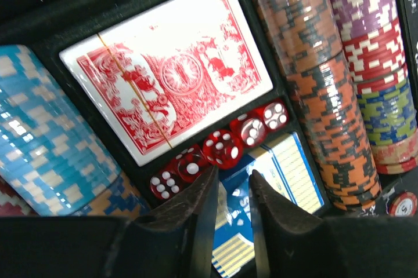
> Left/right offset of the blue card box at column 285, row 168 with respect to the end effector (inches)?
1.4 in to the right, approximately.
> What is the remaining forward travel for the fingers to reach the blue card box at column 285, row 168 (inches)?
0.4 in from the fingertips.
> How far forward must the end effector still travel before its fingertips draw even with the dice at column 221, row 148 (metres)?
Roughly 0.009 m ahead of the tips.
